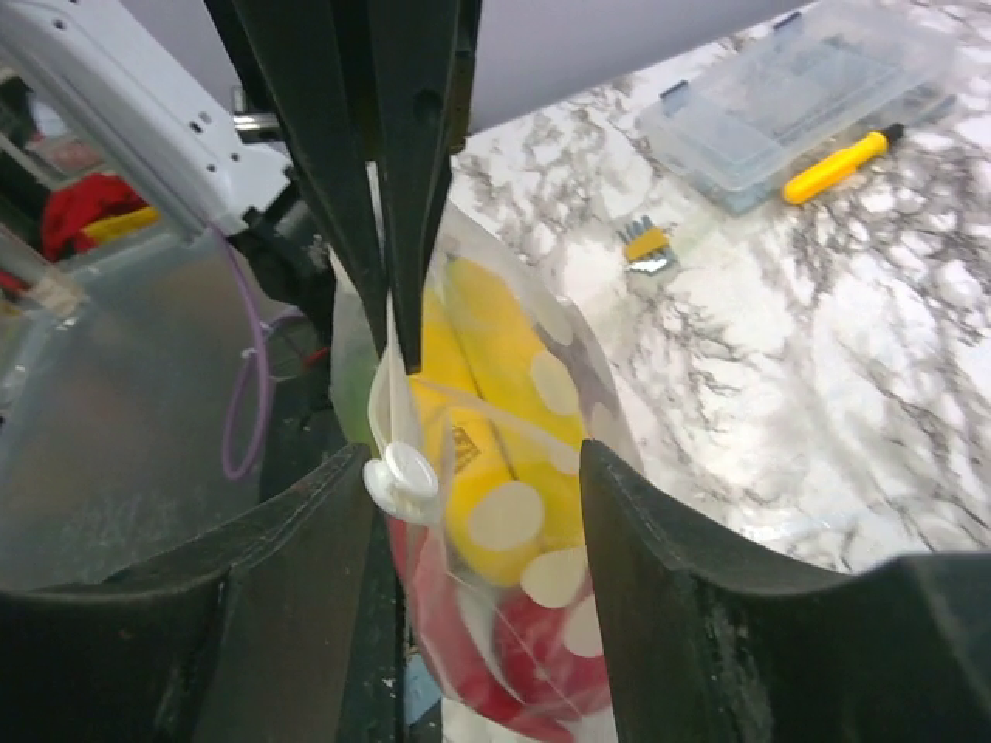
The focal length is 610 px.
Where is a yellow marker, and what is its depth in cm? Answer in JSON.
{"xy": [844, 161], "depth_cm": 45.3}
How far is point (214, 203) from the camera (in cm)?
43.1
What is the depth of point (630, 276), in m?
0.48
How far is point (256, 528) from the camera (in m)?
0.09
